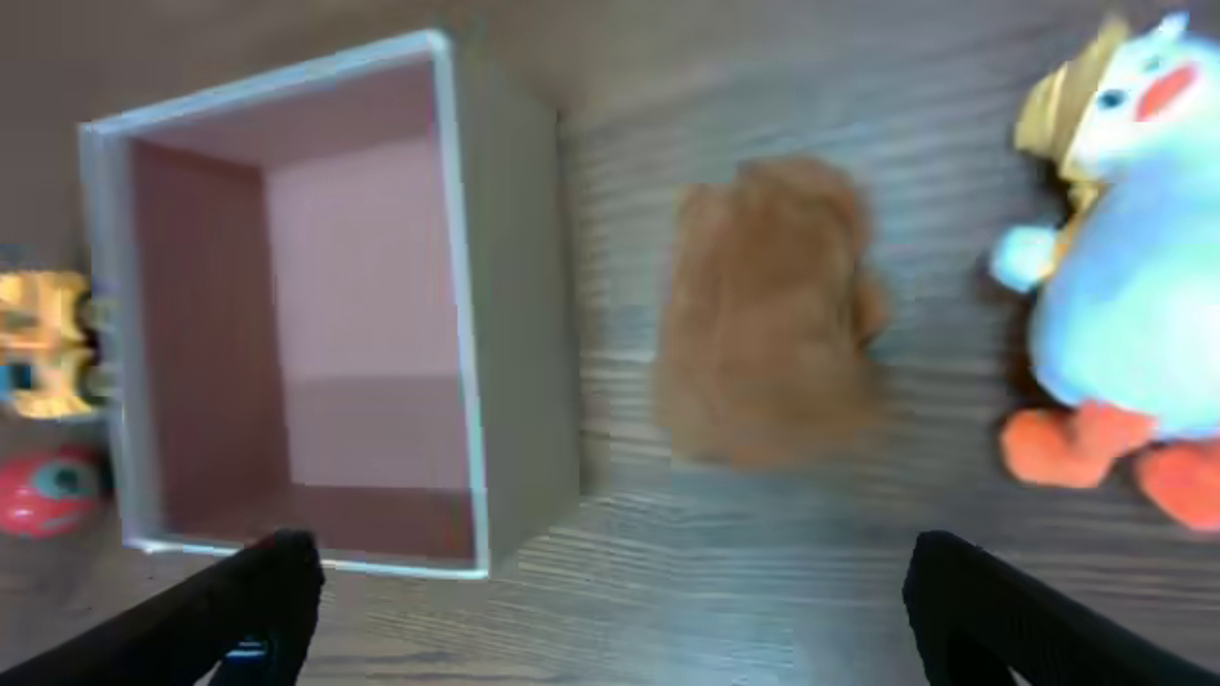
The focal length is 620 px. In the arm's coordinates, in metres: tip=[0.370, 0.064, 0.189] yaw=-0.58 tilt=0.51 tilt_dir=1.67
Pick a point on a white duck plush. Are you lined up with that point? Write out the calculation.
White duck plush: at (1135, 286)
Going straight down, the gripper lands at: (748, 406)
Error right in the picture ≈ 0.119 m
Error up in the picture ≈ 0.049 m
Picture right, in the arm's axes = (cos(yaw), sin(yaw)) = (cos(-0.58), sin(-0.58)) = (0.836, -0.548)
Picture up, in the arm's axes = (-sin(yaw), cos(yaw)) = (0.548, 0.836)
Move = error right × picture right + error up × picture up = 0.119 × (0.836, -0.548) + 0.049 × (0.548, 0.836) = (0.126, -0.024) m
New position = tip + move = (0.370, 0.064) + (0.126, -0.024) = (0.496, 0.040) m
Length of the move = √(0.126² + (-0.024)²) = 0.128 m
Lined up (within 0.02 m)? 0.128 ≥ 0.02, so no
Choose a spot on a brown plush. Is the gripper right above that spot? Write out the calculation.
Brown plush: at (774, 313)
Going straight down, the gripper lands at: (748, 406)
Error right in the picture ≈ 0.011 m
Error up in the picture ≈ 0.041 m
Picture right, in the arm's axes = (cos(yaw), sin(yaw)) = (cos(-0.58), sin(-0.58)) = (0.836, -0.548)
Picture up, in the arm's axes = (-sin(yaw), cos(yaw)) = (0.548, 0.836)
Move = error right × picture right + error up × picture up = 0.011 × (0.836, -0.548) + 0.041 × (0.548, 0.836) = (0.032, 0.028) m
New position = tip + move = (0.370, 0.064) + (0.032, 0.028) = (0.402, 0.092) m
Length of the move = √(0.032² + 0.028²) = 0.043 m
Lined up (within 0.02 m)? 0.043 ≥ 0.02, so no
